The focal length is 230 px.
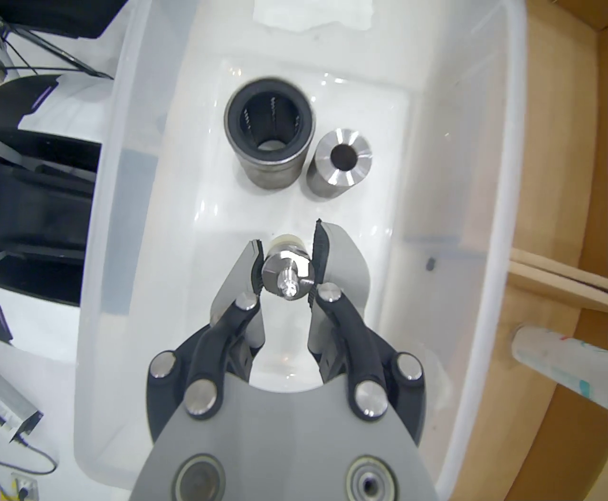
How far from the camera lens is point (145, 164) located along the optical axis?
0.128 m

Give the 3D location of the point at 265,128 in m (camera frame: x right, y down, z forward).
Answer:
(-0.021, -0.086, 0.166)

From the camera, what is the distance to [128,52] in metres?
0.097

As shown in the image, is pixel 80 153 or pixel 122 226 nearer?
pixel 122 226

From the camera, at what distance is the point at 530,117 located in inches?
7.89

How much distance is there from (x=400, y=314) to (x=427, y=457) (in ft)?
0.301

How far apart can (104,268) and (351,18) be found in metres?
0.208

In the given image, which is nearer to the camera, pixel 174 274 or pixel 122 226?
pixel 122 226

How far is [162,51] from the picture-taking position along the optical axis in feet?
0.408

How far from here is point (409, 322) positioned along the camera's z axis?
169 millimetres

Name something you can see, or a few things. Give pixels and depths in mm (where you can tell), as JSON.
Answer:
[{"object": "clear plastic bin", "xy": [475, 143]}, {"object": "smaller silver bushing", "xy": [340, 163], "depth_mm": 157}, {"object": "small silver hex fitting", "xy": [285, 274]}, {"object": "dark cylindrical bearing", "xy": [269, 137], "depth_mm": 182}]

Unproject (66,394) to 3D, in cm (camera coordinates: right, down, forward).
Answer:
(-48.9, 32.2, 45.5)

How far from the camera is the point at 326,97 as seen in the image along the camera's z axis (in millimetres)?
196

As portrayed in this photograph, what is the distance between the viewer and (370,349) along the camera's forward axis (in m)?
0.069

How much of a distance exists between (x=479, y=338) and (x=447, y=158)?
0.115 meters

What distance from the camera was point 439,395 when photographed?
0.414ft

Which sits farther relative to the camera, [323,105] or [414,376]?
[323,105]

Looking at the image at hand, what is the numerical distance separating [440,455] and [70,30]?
65.7cm
